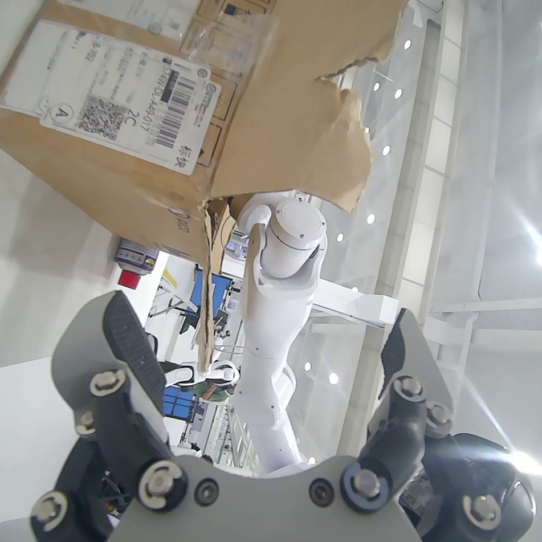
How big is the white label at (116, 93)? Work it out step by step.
True span ≈ 13.6 cm
Edge pixels: (19, 60), (208, 125)
Apparent span = √((208 - 19)² + (125 - 60)²) = 200 px
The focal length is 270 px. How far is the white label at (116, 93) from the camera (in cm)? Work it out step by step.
Depth = focal length × true span / apparent span = 270 × 13.6 / 200 = 18.4 cm
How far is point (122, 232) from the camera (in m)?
0.383
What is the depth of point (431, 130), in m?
5.263
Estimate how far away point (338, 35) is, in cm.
14.8
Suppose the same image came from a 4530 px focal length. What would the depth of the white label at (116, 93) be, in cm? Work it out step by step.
Depth = focal length × true span / apparent span = 4530 × 13.6 / 200 = 308.0 cm
